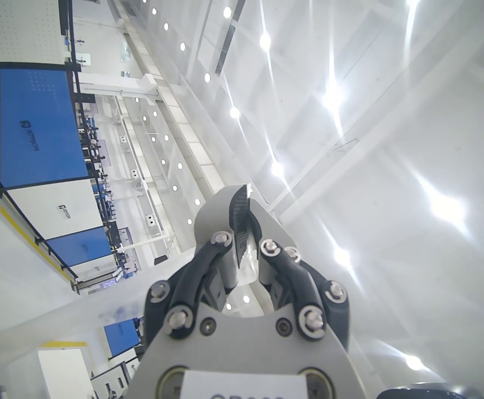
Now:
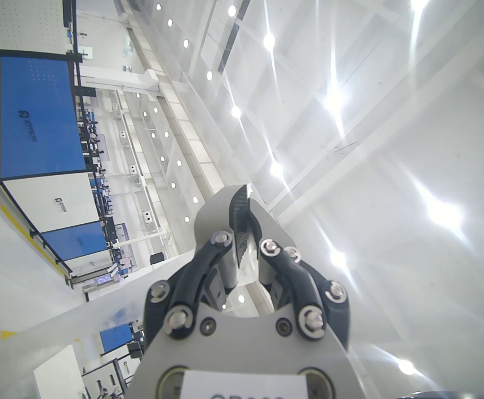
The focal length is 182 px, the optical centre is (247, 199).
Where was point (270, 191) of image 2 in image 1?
[271, 190]
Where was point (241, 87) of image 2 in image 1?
[239, 88]
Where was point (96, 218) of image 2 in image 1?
[100, 223]
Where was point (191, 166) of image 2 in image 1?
[191, 168]
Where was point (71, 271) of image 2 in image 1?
[76, 277]
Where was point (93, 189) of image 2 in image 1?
[95, 195]
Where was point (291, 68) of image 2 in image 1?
[288, 68]
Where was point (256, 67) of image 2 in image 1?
[254, 67]
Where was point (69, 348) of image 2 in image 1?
[77, 352]
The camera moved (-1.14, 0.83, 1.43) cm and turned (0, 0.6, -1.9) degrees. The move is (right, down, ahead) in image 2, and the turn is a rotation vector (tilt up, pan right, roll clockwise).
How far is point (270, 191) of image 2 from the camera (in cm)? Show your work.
In image 1: (271, 190)
Lens distortion: small
Corrected for the turn = (271, 190) rotated by (0, -0.6, 1.9) degrees = (269, 191)
Parallax in x = 269 - 270 = -1 px, too small to triangulate
Depth by eye ~ 645.6 cm
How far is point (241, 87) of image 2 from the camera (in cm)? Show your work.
In image 1: (239, 88)
Lens distortion: small
Corrected for the turn = (239, 88) rotated by (0, -0.6, 1.9) degrees = (241, 88)
Parallax in y = 88 - 87 = 1 px, too small to triangulate
Depth by eye ~ 621.3 cm
